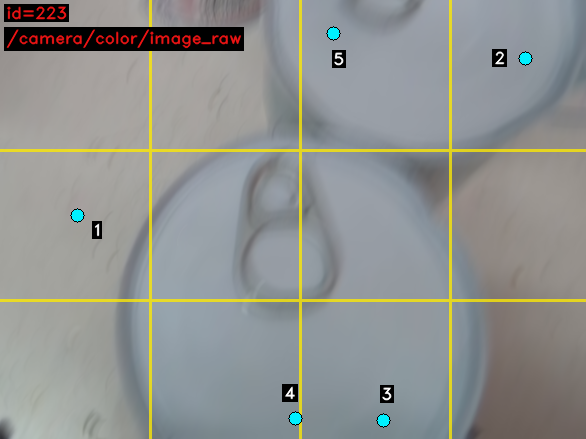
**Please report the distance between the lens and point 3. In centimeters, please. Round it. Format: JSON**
{"result_cm": 9}

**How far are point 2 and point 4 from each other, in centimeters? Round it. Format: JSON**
{"result_cm": 9}

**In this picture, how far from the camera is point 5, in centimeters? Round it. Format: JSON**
{"result_cm": 11}

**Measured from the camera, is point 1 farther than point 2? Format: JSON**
{"result": true}

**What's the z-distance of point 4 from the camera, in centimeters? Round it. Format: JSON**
{"result_cm": 9}

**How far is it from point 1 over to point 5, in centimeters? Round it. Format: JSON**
{"result_cm": 11}

